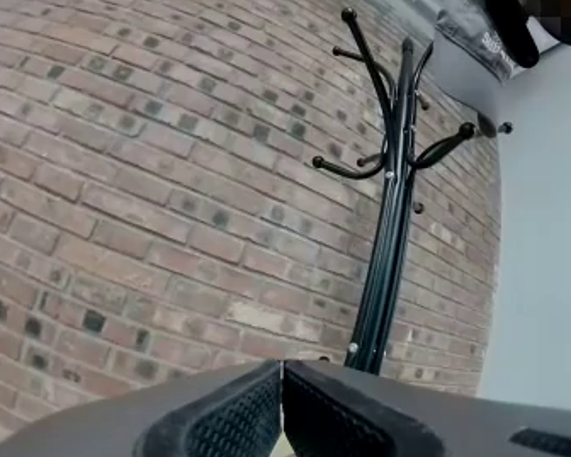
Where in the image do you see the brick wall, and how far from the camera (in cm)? x=124, y=174, 48.2cm
